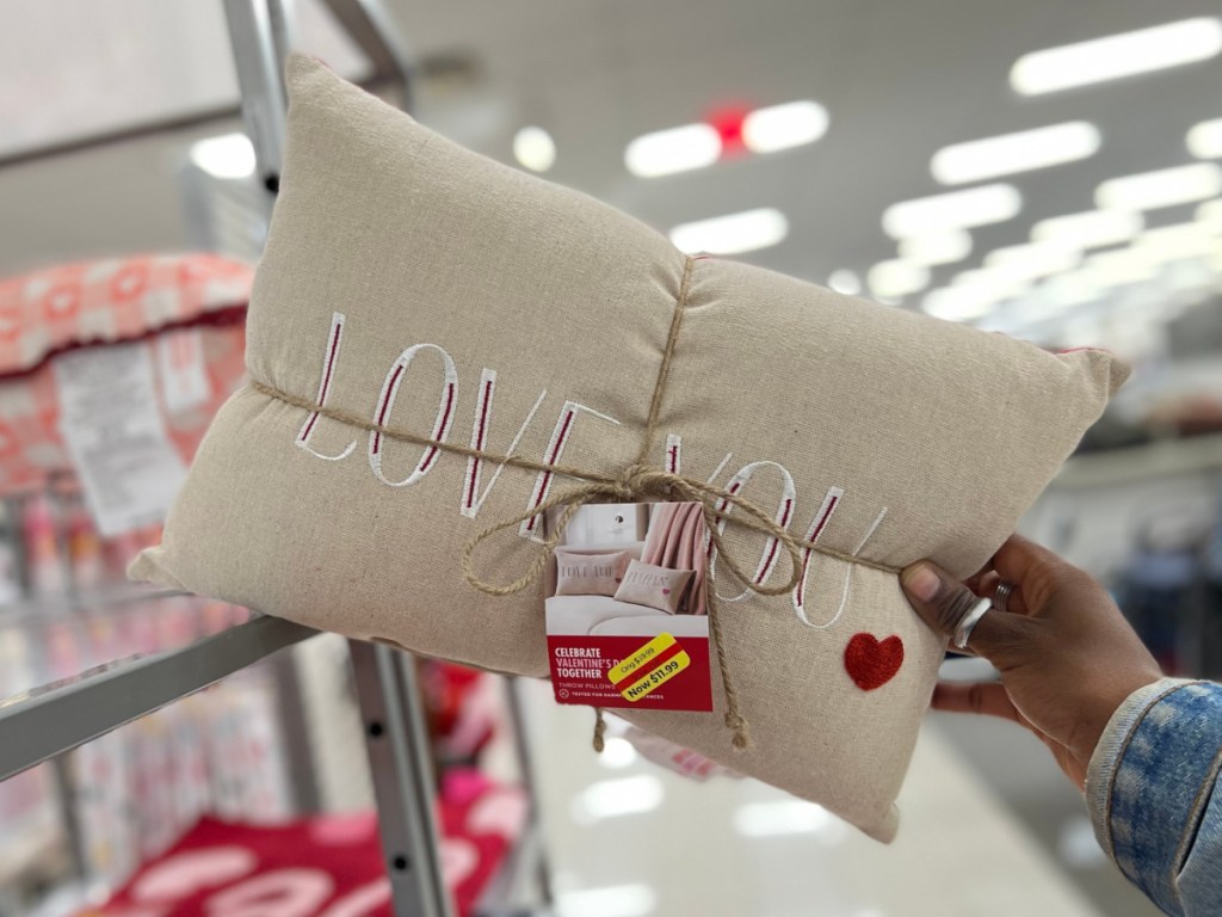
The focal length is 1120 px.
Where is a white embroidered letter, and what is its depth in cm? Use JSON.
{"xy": [481, 441], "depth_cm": 61.1}
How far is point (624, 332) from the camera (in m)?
0.618
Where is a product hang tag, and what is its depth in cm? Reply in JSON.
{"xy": [633, 615], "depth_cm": 58.7}
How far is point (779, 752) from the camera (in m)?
0.630
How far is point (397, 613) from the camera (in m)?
0.621
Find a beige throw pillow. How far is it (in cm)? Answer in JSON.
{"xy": [572, 388], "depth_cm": 61.3}
